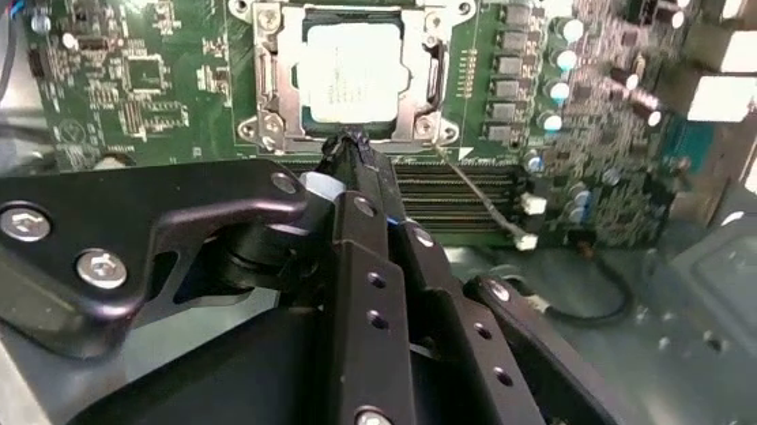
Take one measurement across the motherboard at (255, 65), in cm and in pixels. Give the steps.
Real size ≈ 28.3 cm
Opposite edges: (30, 65), (670, 65)
Size in the image = 670 - 30 = 640 px
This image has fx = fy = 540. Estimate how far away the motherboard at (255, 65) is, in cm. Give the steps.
Distance = focal length × real size / size in the image = 540 × 28.3 / 640 = 23.9 cm
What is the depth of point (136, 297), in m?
0.07
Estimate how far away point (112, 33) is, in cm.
23.5
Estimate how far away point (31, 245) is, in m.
0.07
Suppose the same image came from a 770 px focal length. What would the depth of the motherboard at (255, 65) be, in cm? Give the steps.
Distance = focal length × real size / size in the image = 770 × 28.3 / 640 = 34.0 cm
